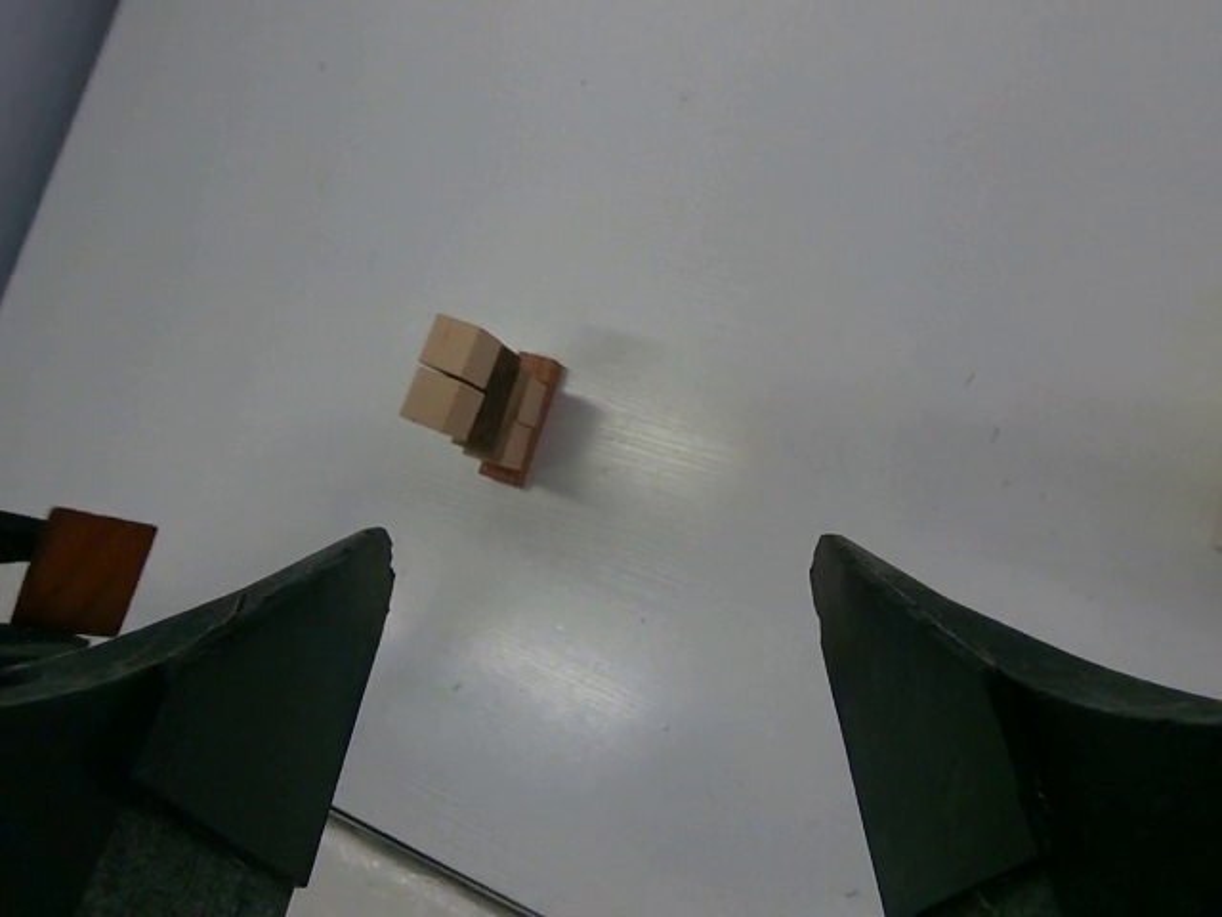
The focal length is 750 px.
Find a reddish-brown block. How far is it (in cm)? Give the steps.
Location: (79, 587)
Edges: (65, 630), (103, 516)
Apparent size = √((103 - 65)² + (630 - 516)²) = 120 px
True size ≈ 3.9 cm
Distance = focal length · true size / apparent size = 750 · 3.9 / 120 = 24.4 cm
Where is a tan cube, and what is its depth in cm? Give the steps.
Location: (443, 402)
Edges: (410, 390), (475, 418)
Apparent size = √((475 - 410)² + (418 - 390)²) = 71 px
True size ≈ 3.9 cm
Distance = focal length · true size / apparent size = 750 · 3.9 / 71 = 41.2 cm
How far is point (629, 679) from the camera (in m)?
0.48
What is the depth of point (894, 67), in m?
0.49
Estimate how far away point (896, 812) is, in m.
0.10
